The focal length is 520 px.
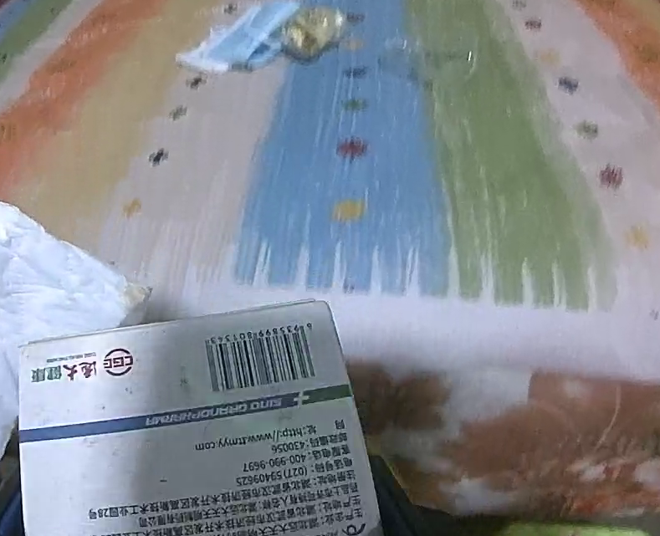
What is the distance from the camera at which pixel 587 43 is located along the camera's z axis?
45.3cm

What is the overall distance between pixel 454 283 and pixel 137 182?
0.744 ft

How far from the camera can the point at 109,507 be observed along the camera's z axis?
8.1 cm

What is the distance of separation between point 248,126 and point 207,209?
0.092 meters

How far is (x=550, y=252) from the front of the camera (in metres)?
0.287

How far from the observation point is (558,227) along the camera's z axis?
0.977 ft

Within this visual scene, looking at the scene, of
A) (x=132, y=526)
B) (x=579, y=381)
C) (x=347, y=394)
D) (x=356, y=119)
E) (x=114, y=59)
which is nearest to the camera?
(x=132, y=526)

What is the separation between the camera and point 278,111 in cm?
38.7

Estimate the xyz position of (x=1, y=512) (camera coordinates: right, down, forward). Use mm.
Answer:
(-58, 44, 71)

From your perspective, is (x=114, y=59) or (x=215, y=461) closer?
(x=215, y=461)

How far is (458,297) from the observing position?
276 millimetres

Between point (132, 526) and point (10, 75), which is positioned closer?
point (132, 526)

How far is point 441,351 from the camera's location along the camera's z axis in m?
0.276

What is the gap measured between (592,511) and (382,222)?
1.246 ft

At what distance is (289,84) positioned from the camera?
16.31 inches

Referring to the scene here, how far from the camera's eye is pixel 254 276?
288 mm

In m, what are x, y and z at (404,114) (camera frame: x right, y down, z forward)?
(0.059, -0.114, 0.372)

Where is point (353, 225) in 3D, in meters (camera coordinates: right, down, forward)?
(0.014, -0.025, 0.302)

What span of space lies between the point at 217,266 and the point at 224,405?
8.00 inches

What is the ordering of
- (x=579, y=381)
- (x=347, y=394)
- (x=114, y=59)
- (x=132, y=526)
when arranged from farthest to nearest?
(x=114, y=59), (x=579, y=381), (x=347, y=394), (x=132, y=526)

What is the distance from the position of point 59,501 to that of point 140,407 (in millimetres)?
25

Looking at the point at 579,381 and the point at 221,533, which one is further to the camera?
the point at 579,381

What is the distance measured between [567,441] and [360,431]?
0.907 ft
